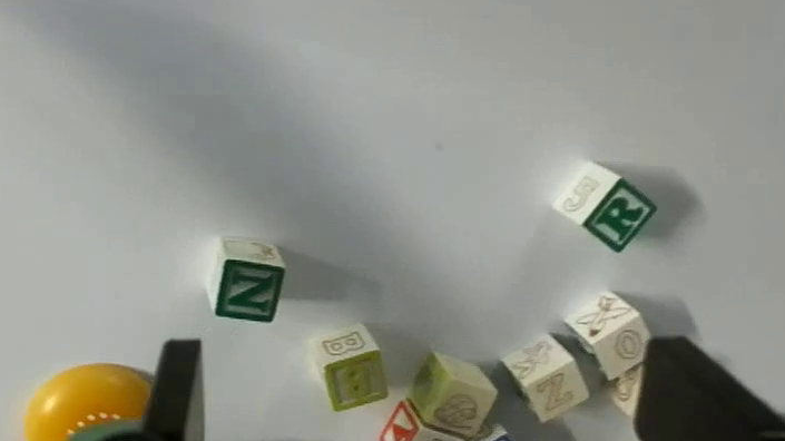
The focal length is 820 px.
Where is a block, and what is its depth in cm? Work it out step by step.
Position in the image: (457, 391)
Opposite edges: (415, 380), (490, 414)
Span in pixels = √((490 - 415)² + (414 - 380)²) = 82 px
True span ≈ 4.3 cm
Distance = focal length · true span / span in pixels = 820 · 4.3 / 82 = 43.0 cm
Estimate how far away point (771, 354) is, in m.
0.494
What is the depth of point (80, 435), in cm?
40.4
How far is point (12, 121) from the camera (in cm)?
36.0
